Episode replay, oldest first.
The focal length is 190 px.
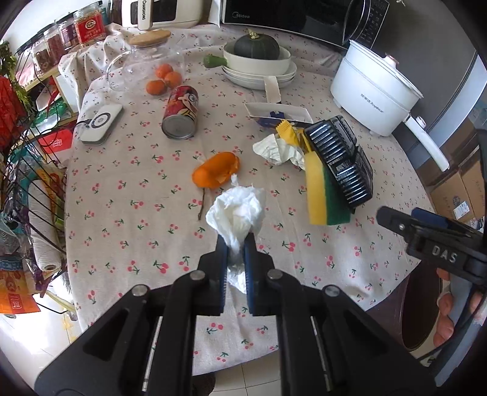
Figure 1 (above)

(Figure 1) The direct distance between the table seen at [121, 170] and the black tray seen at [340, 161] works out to 0.283m.
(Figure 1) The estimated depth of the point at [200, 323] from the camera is 0.163m.
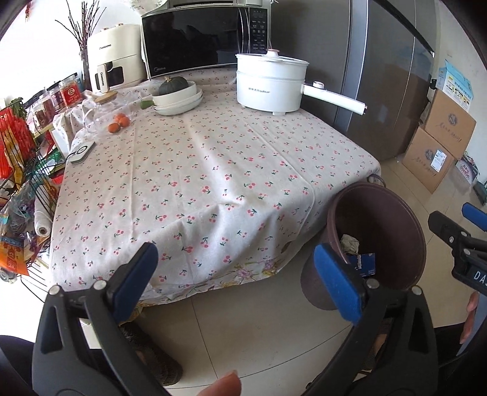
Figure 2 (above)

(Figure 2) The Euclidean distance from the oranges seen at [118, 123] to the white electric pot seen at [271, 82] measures 0.490m.
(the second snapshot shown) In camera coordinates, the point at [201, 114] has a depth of 0.523m.
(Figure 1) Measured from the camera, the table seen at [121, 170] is 0.235m away.
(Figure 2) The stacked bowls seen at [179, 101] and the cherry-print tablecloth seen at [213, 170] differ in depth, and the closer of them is the cherry-print tablecloth.
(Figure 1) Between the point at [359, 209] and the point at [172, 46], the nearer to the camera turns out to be the point at [359, 209].
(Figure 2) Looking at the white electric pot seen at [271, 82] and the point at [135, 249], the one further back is the white electric pot seen at [271, 82].
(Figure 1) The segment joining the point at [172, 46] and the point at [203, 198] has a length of 0.397m.
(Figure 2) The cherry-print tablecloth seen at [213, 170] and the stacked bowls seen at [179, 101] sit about 0.311m from each other.
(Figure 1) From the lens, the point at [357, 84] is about 0.301m away.
